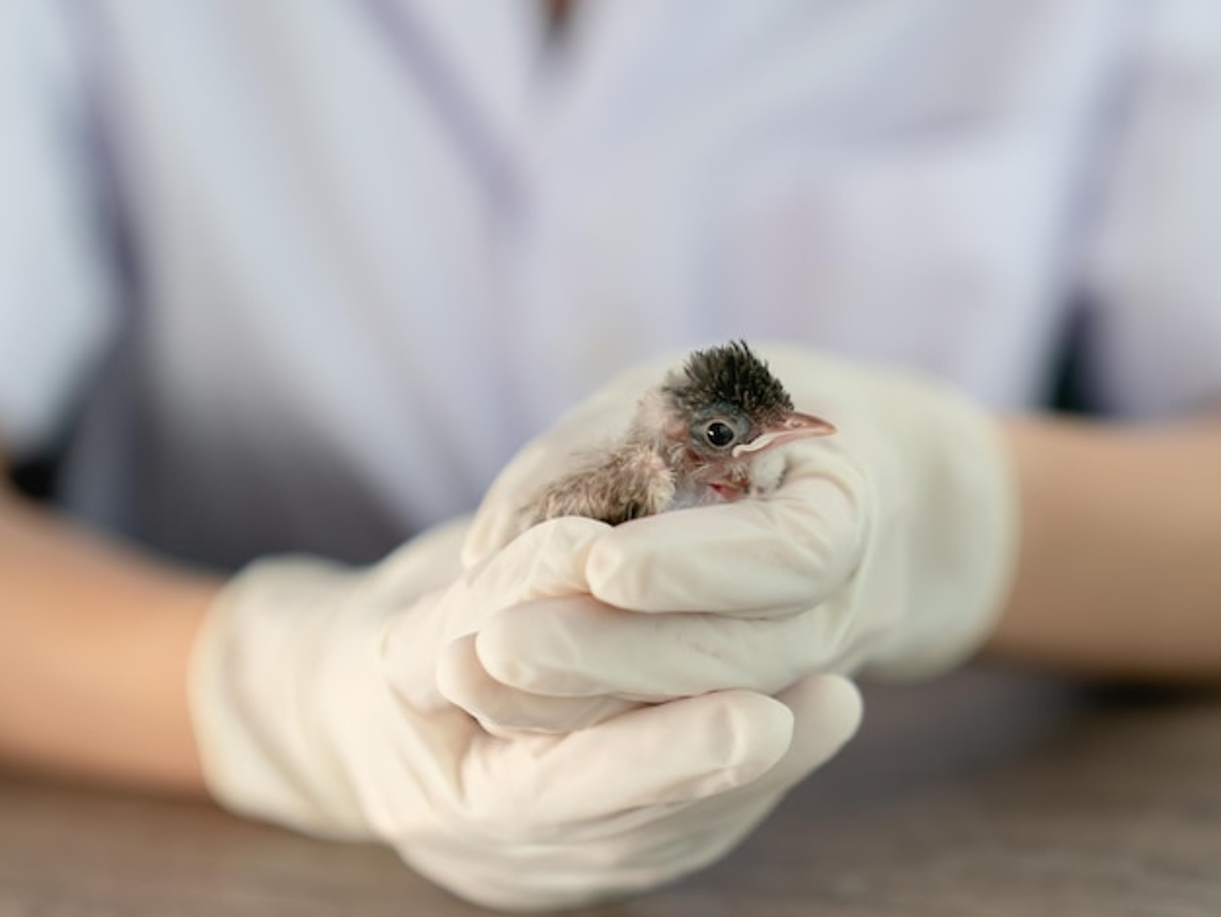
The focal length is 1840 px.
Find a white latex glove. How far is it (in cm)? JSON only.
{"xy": [455, 783], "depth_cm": 39.1}
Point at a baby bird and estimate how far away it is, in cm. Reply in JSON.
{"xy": [689, 443], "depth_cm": 36.8}
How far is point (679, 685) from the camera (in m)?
0.362
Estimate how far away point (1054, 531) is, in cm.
52.7
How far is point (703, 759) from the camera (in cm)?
35.2
